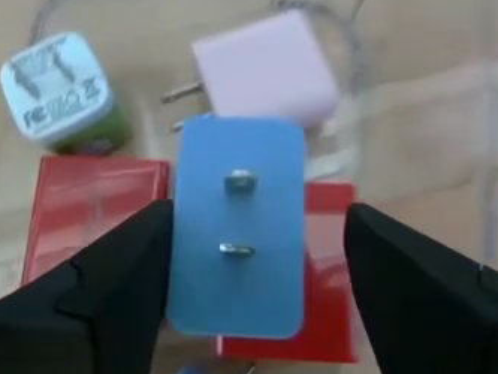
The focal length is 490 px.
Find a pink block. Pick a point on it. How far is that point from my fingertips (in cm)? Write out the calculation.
Where the fingertips would meet: at (257, 222), depth ~ 11.0 cm
Pink block: at (266, 66), depth ~ 17.1 cm
Forward = object depth - fingertip depth = 17.1 - 11.0 = 6.1 cm
Right of the fingertips ~ 0.9 cm
Down from the fingertips ~ -4.4 cm
Total distance = sqrt(forward**2 + right**2 + down**2) = sqrt(6.1**2 + 0.9**2 + (-4.4)**2) = 7.6 cm
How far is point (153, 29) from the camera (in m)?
0.211
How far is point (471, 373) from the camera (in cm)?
6.1
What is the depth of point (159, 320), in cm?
9.3
